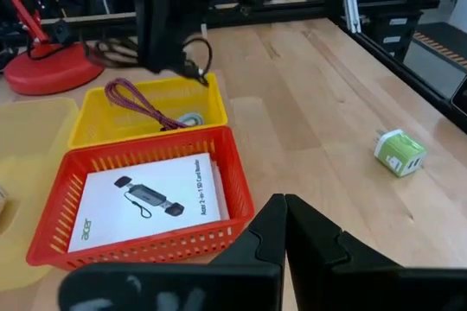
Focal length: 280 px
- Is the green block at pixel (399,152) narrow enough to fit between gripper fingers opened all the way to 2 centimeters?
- No.
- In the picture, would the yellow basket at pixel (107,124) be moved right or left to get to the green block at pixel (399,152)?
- Right.
